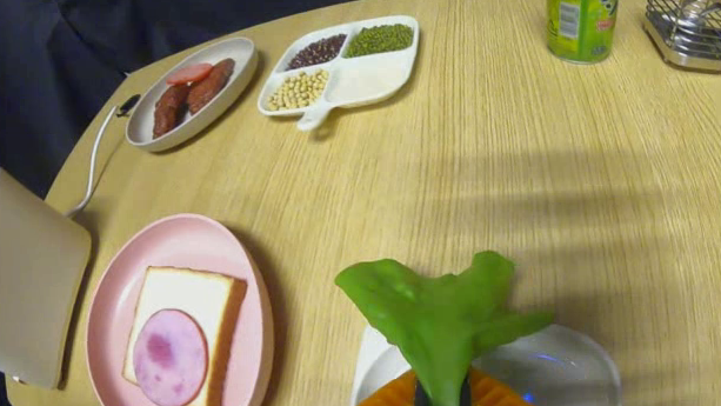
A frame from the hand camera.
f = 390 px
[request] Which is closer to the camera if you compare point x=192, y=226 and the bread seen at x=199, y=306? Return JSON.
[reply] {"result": "bread seen at x=199, y=306"}
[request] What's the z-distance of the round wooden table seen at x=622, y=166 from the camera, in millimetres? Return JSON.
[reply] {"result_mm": 211}
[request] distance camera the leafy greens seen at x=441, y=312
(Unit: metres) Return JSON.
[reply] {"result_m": 0.153}
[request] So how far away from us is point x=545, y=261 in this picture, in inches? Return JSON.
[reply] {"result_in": 7.9}
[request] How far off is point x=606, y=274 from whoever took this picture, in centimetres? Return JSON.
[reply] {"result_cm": 18.1}
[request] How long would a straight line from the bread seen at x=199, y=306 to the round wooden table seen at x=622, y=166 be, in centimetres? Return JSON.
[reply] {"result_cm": 30.6}
